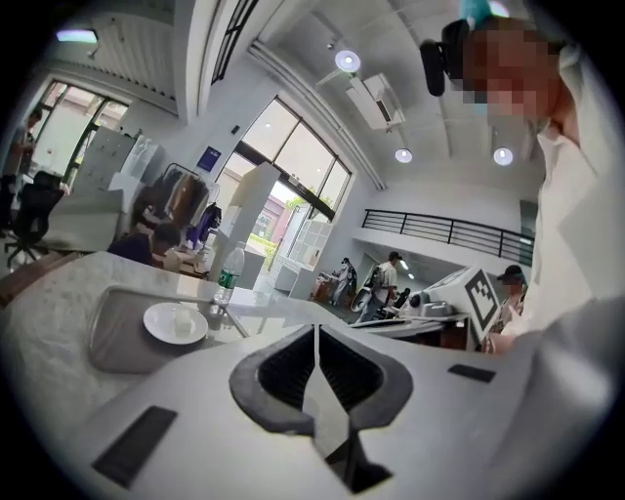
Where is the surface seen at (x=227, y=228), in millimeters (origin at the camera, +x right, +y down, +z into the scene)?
(-1211, -310, 1850)

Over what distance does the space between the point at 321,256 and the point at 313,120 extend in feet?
12.39

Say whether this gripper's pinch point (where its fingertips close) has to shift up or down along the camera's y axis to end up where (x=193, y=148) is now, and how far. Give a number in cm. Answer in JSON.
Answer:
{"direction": "up", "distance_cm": 194.2}

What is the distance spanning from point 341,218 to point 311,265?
7.495 ft

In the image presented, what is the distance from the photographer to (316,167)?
4.20 m

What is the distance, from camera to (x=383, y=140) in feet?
13.84

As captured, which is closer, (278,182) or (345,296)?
(278,182)

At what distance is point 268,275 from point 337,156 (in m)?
4.45

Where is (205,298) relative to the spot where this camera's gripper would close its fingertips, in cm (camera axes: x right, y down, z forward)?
(-38.5, 11.3, 31.8)

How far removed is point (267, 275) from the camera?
381.4 centimetres

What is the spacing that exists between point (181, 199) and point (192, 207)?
0.24 meters

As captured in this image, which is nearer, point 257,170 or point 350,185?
point 257,170

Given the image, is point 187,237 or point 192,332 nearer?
point 192,332

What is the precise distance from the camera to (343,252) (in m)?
5.29

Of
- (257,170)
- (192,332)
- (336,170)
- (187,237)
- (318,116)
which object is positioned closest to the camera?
(192,332)

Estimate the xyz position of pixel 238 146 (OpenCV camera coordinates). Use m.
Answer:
(-1.695, -2.321, 2.677)

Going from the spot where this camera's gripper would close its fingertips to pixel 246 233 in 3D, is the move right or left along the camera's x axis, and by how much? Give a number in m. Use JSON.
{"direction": "left", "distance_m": 0.868}

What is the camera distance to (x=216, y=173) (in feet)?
7.79

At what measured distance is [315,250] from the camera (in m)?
3.41

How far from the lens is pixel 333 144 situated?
4003mm

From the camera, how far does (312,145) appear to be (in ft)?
12.84

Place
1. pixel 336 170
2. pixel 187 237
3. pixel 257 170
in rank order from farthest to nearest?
pixel 336 170
pixel 187 237
pixel 257 170

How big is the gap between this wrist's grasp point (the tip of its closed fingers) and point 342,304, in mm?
4669

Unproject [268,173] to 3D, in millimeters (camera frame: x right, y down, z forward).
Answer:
(-612, -1019, 1762)

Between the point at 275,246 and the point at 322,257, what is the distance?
1733mm

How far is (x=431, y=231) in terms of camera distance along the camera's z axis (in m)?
3.81

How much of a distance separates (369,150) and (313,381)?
6298 millimetres
